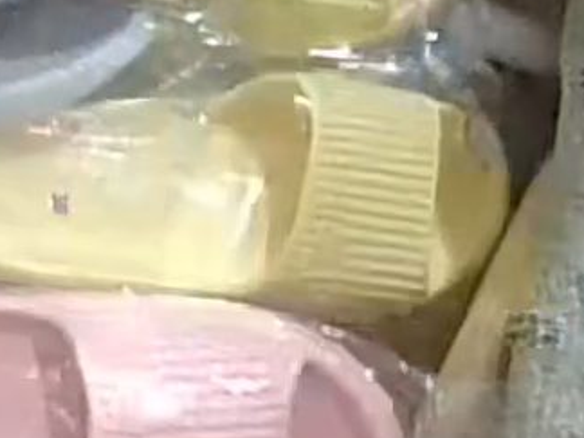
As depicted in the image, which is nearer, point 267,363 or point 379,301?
point 267,363

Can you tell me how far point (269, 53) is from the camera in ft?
1.613

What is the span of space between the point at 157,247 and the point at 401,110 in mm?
125

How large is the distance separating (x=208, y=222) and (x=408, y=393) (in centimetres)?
10.9

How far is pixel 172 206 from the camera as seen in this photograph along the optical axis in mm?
497

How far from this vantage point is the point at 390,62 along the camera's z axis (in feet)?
1.736

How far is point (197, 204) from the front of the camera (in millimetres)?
497

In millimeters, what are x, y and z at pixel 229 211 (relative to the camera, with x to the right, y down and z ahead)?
(-27, -3, 497)

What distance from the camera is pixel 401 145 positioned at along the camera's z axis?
1.715 feet

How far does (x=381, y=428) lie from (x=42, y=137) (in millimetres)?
187

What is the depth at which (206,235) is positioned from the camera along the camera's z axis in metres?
0.496

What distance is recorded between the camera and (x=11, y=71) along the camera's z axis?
48.2 cm

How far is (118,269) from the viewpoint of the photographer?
491 mm

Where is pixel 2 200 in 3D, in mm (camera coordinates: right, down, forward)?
(-124, -8, 487)

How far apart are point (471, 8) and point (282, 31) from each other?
10.6 centimetres

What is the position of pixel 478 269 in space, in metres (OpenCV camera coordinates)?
(0.081, 0.022, 0.526)

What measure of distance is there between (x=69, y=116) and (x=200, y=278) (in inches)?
3.55

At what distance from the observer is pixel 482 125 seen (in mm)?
537

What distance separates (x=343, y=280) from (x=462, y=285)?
0.183 feet
